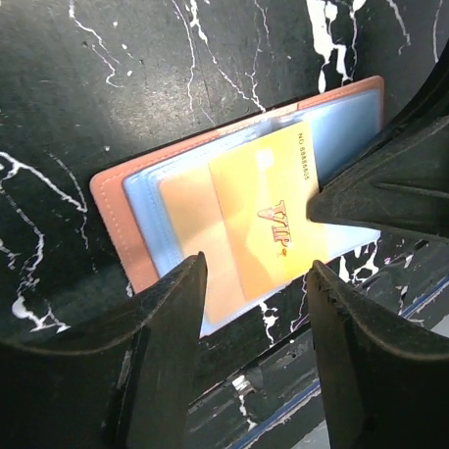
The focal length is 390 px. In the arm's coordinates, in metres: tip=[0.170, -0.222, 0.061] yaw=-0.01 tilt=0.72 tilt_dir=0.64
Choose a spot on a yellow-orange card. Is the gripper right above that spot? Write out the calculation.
Yellow-orange card: pixel (265, 181)
Spot straight below the gripper: (210, 228)
Gap right in the picture ≈ 0.030 m
Gap up in the picture ≈ 0.016 m
Picture right, in the arm's axes = (cos(yaw), sin(yaw)) = (cos(-0.01), sin(-0.01)) = (1.000, -0.010)
Picture up, in the arm's axes = (-sin(yaw), cos(yaw)) = (0.010, 1.000)
Move = gap right · picture right + gap up · picture up = 0.030 · (1.000, -0.010) + 0.016 · (0.010, 1.000) = (0.030, 0.016) m
Target = tip + move = (0.170, -0.222) + (0.030, 0.016) = (0.200, -0.206) m
Length of the move = √(0.030² + 0.016²) = 0.034 m
Lined up (within 0.02 m)? 0.034 ≥ 0.02, so no
